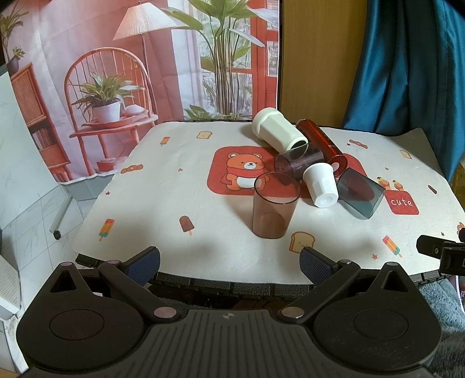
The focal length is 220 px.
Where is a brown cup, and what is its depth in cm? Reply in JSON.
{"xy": [272, 206], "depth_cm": 29.5}
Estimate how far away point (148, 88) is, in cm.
73.8
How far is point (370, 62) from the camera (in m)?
0.442
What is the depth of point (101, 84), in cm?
68.3
